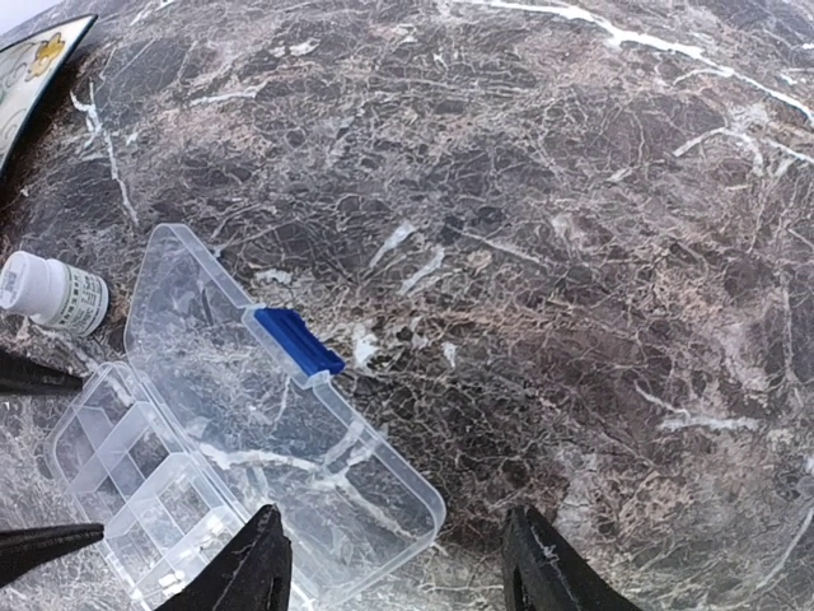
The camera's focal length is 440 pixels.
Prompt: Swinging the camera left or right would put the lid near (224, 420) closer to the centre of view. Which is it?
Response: left

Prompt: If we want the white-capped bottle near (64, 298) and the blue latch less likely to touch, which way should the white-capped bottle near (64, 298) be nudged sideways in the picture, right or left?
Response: left

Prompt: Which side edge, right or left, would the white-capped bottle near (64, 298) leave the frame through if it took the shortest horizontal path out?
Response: left

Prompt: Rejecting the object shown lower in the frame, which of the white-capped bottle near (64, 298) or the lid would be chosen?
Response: the white-capped bottle

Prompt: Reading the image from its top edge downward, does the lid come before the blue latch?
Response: no

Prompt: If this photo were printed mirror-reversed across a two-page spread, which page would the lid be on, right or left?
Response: right

